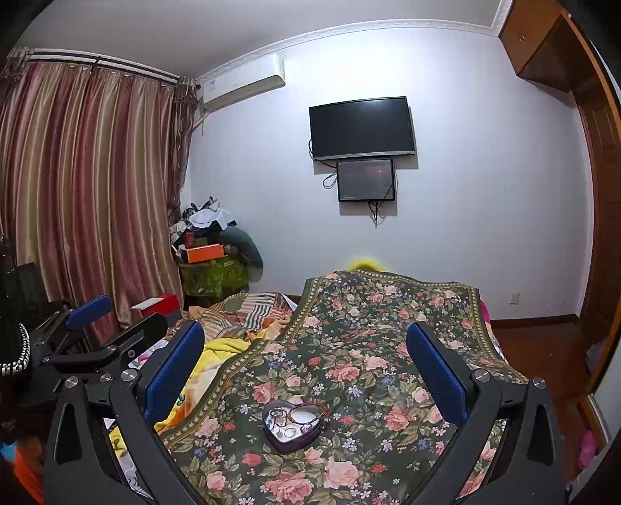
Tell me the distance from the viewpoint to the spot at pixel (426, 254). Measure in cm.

153.2 centimetres

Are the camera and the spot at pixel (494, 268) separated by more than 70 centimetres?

yes

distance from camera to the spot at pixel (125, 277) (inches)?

58.5 inches

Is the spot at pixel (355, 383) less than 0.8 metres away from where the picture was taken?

yes

